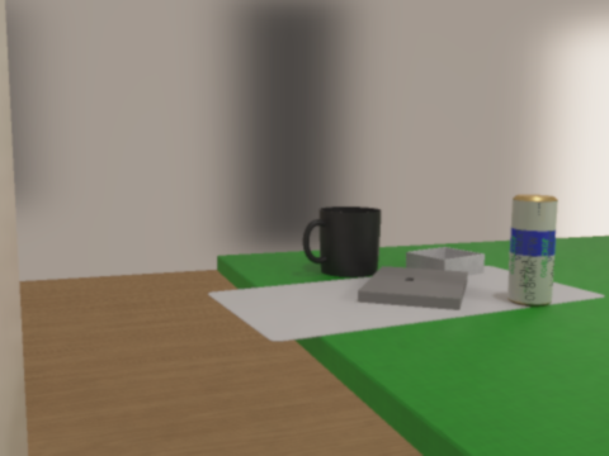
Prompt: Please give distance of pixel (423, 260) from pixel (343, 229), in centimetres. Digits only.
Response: 13.3

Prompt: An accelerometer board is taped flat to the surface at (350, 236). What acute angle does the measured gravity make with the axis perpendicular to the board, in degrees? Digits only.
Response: 88

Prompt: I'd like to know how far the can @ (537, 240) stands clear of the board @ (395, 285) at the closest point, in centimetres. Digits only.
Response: 5.4

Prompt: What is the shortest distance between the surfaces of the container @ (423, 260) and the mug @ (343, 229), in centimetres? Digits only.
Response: 4.3

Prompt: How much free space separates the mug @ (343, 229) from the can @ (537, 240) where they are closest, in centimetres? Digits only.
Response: 21.1

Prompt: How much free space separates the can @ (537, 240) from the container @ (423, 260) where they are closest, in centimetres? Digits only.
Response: 12.6

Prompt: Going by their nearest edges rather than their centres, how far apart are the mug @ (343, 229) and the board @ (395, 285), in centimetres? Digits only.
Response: 1.3

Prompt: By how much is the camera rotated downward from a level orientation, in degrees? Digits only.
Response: 8

